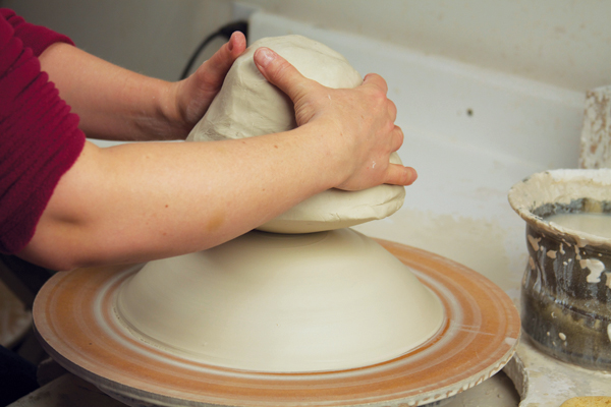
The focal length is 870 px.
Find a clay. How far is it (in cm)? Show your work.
Location: (282, 302)
Edges: (117, 302), (441, 305)
Apparent size = √((441 − 117)² + (305 − 302)²) = 324 px
True size ≈ 33.0 cm
Depth = focal length × true size ÷ apparent size = 870 × 33.0 ÷ 324 = 88.6 cm
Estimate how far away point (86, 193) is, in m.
0.718
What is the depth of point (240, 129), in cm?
87.2
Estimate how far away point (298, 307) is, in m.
0.865
